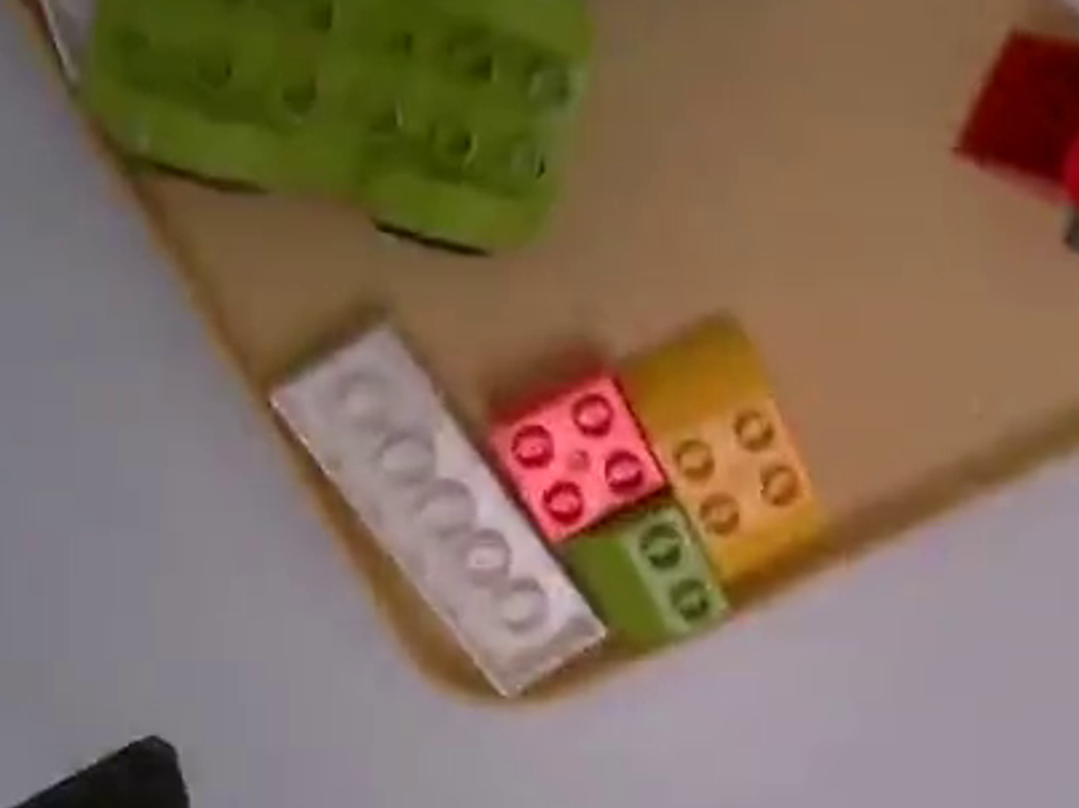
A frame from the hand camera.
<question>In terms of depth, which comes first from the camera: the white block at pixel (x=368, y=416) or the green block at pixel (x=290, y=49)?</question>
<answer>The green block.</answer>
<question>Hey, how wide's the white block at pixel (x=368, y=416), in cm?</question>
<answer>3.3 cm.</answer>
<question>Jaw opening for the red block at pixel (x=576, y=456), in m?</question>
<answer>0.033 m.</answer>
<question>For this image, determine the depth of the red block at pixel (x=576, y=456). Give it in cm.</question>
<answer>25.2 cm.</answer>
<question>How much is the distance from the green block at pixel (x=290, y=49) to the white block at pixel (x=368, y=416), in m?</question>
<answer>0.084 m.</answer>
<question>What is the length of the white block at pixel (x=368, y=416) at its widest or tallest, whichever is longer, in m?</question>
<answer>0.099 m.</answer>
